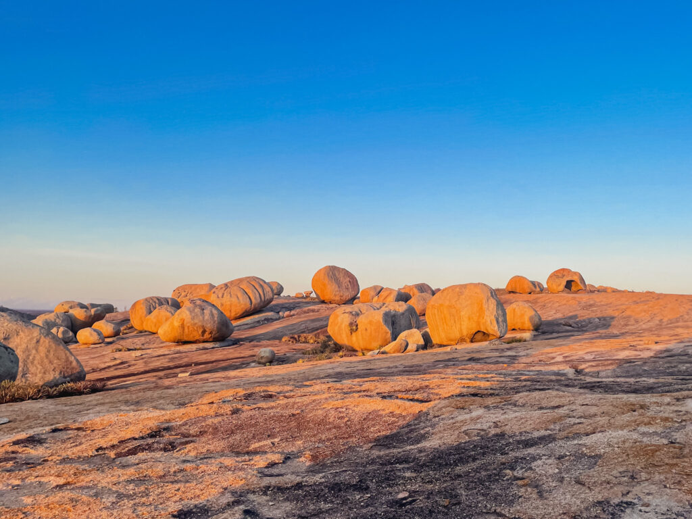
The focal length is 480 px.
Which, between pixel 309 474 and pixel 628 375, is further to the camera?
pixel 628 375

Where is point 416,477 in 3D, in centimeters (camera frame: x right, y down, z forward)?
(57, 176, 391)

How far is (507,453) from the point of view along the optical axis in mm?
4148

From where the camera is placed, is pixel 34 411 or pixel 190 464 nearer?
pixel 190 464

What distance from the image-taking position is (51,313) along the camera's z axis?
3678cm

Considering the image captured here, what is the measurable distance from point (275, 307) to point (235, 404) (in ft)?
109

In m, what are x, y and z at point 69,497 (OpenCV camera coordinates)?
(-2.41, 2.07, 4.23)

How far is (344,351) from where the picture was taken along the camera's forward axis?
2156 centimetres

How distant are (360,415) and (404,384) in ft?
7.18

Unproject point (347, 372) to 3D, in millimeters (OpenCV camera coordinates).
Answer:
(25, 2740, 11727)

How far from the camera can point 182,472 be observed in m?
4.75

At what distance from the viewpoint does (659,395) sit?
5.48 metres

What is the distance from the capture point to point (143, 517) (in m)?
3.61

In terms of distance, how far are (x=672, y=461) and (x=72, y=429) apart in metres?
7.38

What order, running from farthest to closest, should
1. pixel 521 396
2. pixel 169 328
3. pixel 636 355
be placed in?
1. pixel 169 328
2. pixel 636 355
3. pixel 521 396

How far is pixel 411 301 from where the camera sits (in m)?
33.8

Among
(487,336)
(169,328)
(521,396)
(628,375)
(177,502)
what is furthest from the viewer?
(169,328)

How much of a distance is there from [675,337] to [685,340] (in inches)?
42.8

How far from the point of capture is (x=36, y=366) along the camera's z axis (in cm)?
1234

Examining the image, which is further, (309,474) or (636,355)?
(636,355)

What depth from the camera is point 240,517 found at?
11.3 feet

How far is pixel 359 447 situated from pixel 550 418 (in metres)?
2.00

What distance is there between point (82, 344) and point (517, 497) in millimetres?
33244
